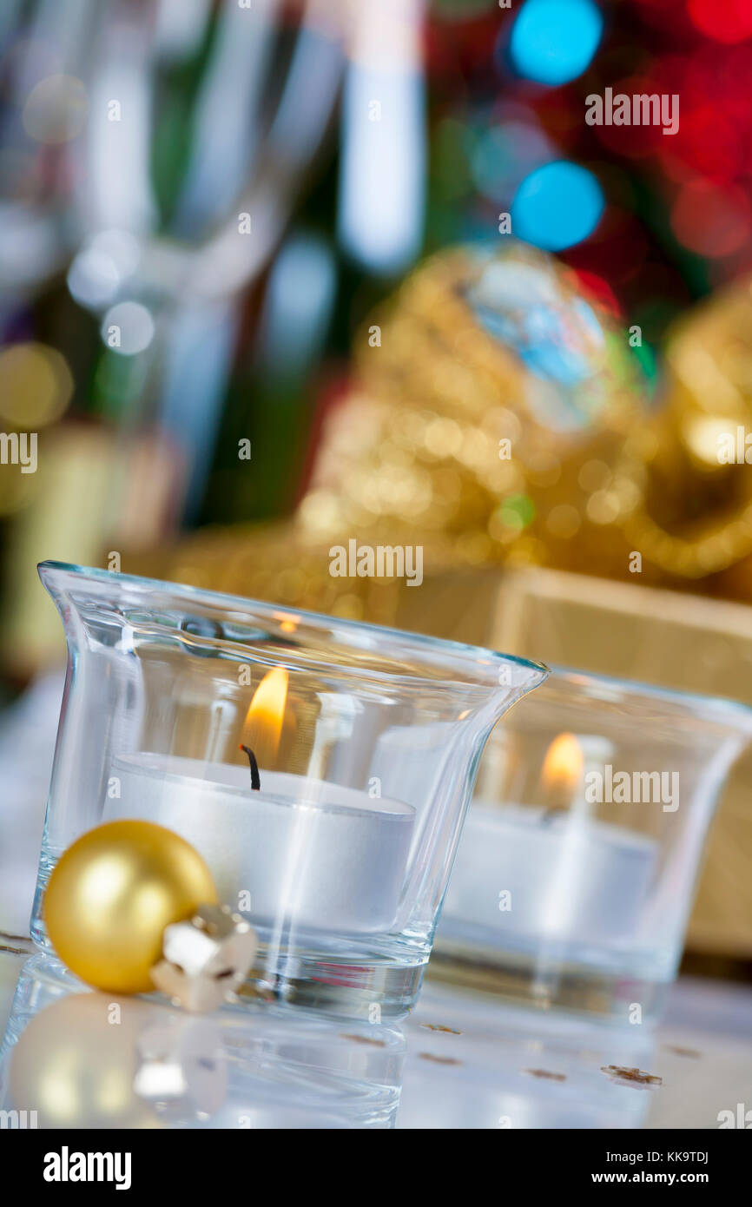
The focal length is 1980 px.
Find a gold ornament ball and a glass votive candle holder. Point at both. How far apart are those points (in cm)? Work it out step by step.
Gold ornament ball: pixel (122, 902), depth ≈ 24.2 cm
Glass votive candle holder: pixel (278, 769), depth ≈ 24.7 cm
Gap across the image ≈ 2.5 cm
Depth gap = 24.7 - 24.2 = 0.5 cm
Straight-line distance = √(gap across the image² + depth gap²) = √(2.5² + 0.5²) = 2.5 cm
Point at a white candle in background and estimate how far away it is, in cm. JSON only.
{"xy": [550, 862], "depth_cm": 29.7}
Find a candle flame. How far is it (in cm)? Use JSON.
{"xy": [267, 715], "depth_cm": 24.6}
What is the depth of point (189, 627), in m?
0.246
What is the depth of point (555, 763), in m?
0.306
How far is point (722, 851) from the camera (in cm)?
39.5
